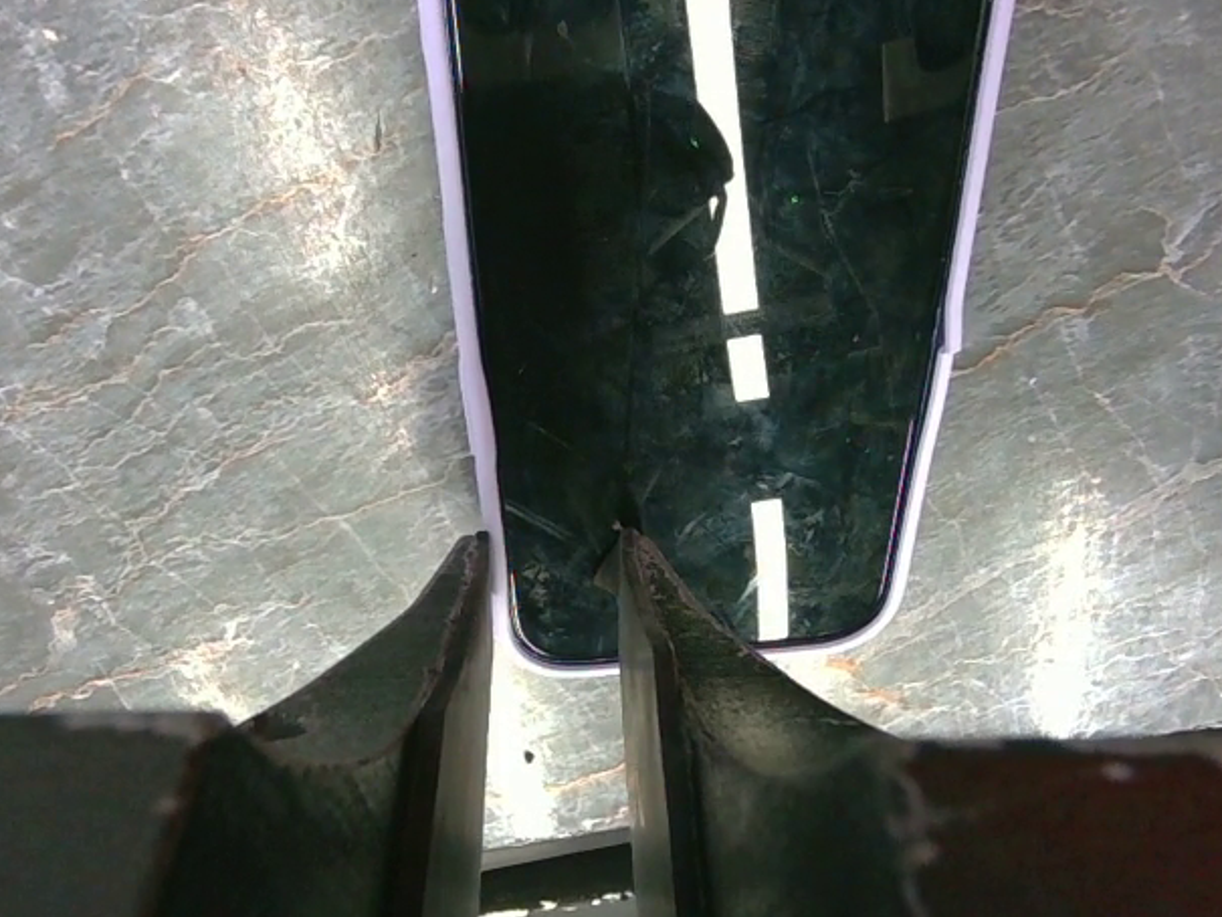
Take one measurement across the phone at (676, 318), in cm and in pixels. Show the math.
True size ≈ 7.5 cm
Edges: (457, 318), (960, 318)
Size in pixels = 960 - 457 = 503 px
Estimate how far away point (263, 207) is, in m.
0.13
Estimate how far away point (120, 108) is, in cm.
12.1
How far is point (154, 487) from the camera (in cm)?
15.2
